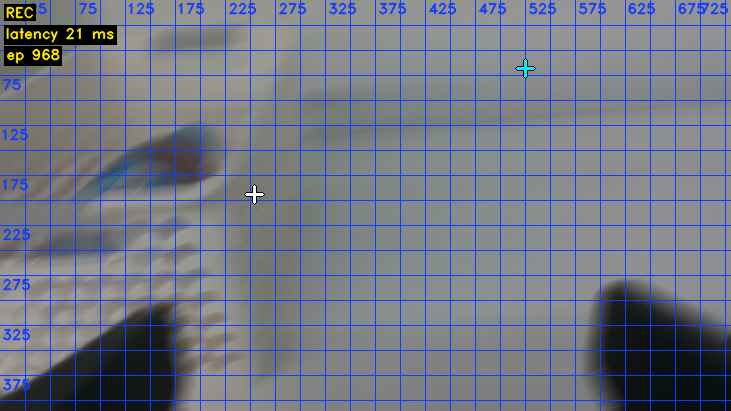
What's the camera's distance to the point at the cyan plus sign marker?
58.5 cm
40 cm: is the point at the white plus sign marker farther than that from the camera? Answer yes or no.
no
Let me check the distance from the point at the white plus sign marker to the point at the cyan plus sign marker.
41.1 cm
